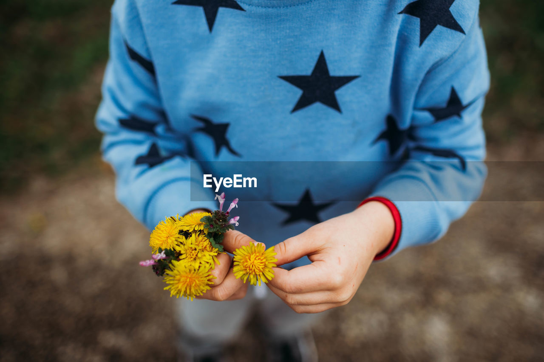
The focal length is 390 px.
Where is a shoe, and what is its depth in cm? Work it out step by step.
Location: (293, 348)
Endpoints: (266, 350), (316, 346)
Apparent span = √((316 - 266)² + (350 - 346)²) = 50 px
Physical span ≈ 8.1 cm
Distance from the camera = focal length · physical span / apparent span = 390 · 8.1 / 50 = 63.2 cm
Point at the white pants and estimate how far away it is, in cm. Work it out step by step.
Location: (235, 316)
Endpoints: (180, 323), (322, 313)
Apparent span = √((322 - 180)² + (323 - 313)²) = 142 px
Physical span ≈ 20.8 cm
Distance from the camera = focal length · physical span / apparent span = 390 · 20.8 / 142 = 57.1 cm
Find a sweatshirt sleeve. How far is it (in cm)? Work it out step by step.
Location: (443, 145)
Endpoints: (413, 245), (477, 17)
Apparent span = √((477 - 413)² + (245 - 17)²) = 237 px
Physical span ≈ 21.1 cm
Distance from the camera = focal length · physical span / apparent span = 390 · 21.1 / 237 = 34.7 cm
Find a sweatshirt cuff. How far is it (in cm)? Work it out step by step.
Location: (177, 201)
Endpoints: (144, 213), (211, 192)
Apparent span = √((211 - 144)² + (213 - 192)²) = 70 px
Physical span ≈ 6.1 cm
Distance from the camera = focal length · physical span / apparent span = 390 · 6.1 / 70 = 34.0 cm
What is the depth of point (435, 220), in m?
0.339
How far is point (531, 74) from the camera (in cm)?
88.2
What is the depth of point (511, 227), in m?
0.730
